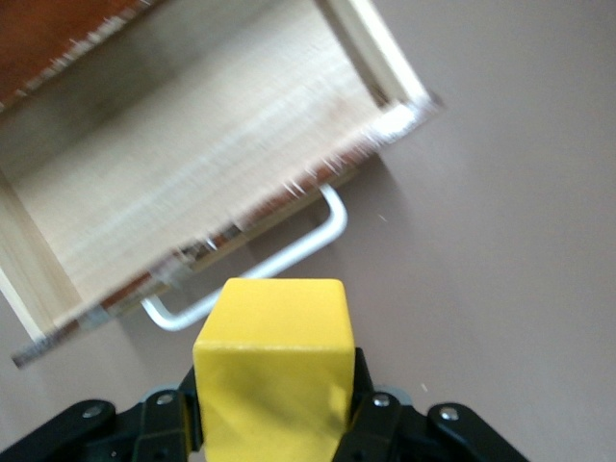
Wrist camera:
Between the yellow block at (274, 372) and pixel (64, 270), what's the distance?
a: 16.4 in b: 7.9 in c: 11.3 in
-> c
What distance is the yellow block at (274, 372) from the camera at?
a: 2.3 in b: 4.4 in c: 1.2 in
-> b
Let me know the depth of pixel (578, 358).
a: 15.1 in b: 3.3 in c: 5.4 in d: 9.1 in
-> a
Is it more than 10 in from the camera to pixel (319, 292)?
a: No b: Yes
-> a
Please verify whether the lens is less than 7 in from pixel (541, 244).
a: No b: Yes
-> a
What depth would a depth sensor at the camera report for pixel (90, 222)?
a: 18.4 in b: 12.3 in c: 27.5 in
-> b
